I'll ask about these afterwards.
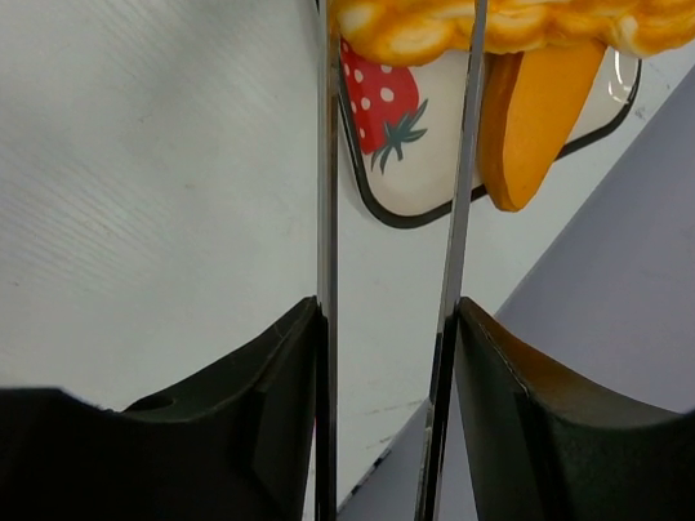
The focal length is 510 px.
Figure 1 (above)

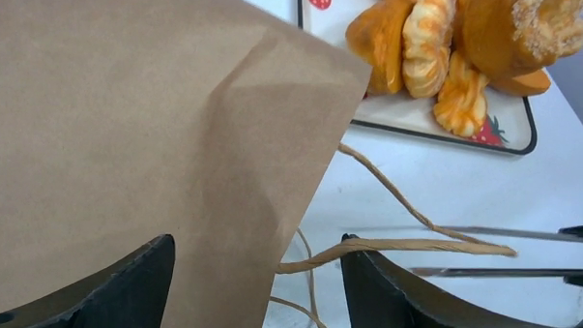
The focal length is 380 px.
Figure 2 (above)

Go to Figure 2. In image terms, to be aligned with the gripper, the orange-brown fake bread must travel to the left.
